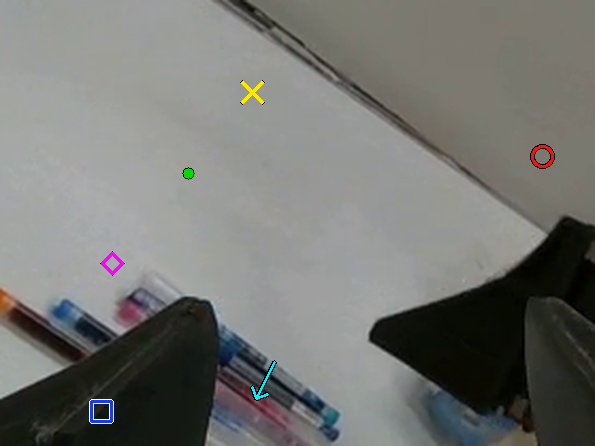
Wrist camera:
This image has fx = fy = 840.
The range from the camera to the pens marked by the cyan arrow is 45.9 cm.
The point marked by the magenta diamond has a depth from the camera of 44.8 cm.
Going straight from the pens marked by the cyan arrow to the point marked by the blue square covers 37.0 cm.
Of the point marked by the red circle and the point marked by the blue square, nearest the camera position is the point marked by the blue square.
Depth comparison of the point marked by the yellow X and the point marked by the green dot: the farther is the point marked by the yellow X.
